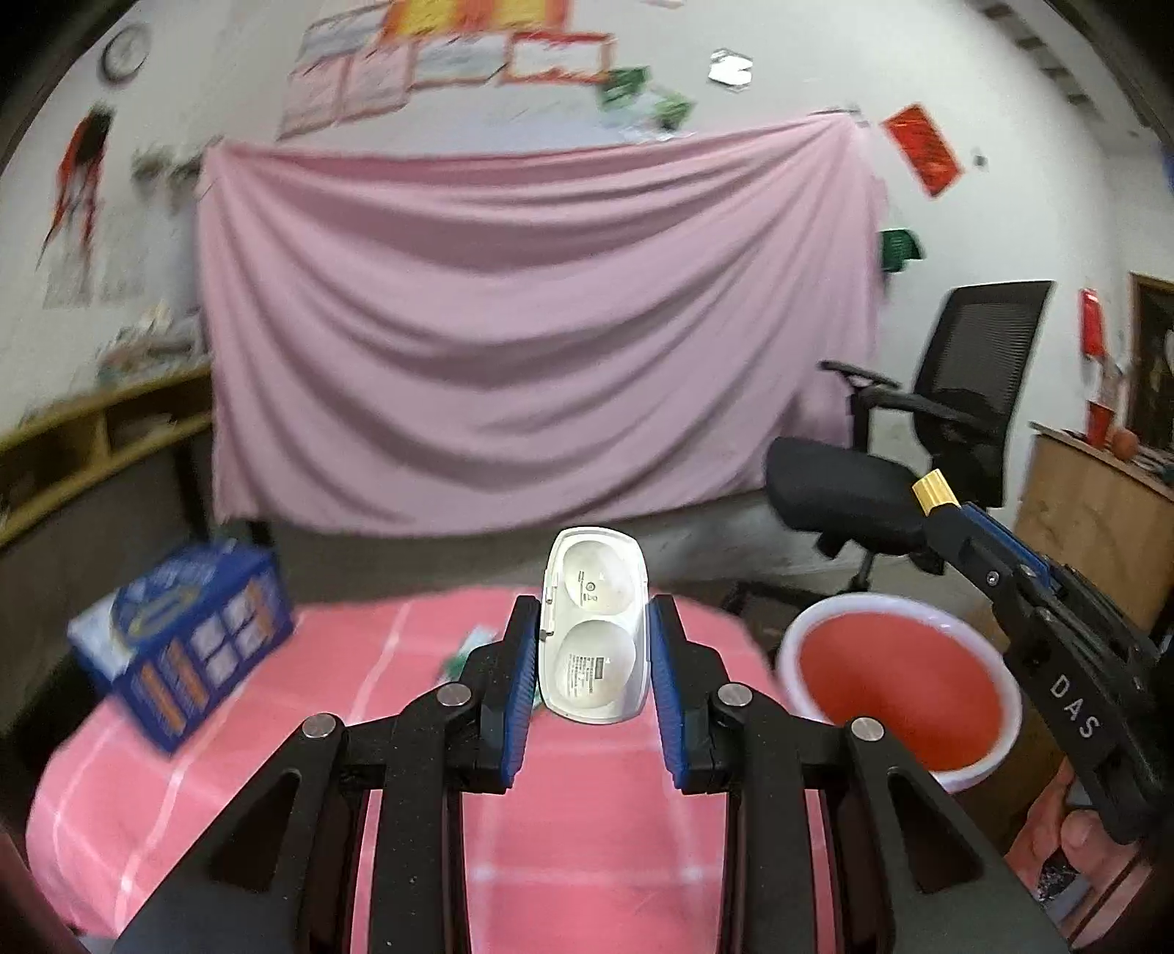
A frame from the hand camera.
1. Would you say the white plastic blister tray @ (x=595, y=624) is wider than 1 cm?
Yep.
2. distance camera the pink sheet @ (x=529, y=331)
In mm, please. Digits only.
953
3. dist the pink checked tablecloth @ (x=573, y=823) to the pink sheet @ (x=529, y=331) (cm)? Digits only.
94.2
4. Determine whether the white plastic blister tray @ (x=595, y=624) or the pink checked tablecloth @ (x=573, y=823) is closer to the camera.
white plastic blister tray
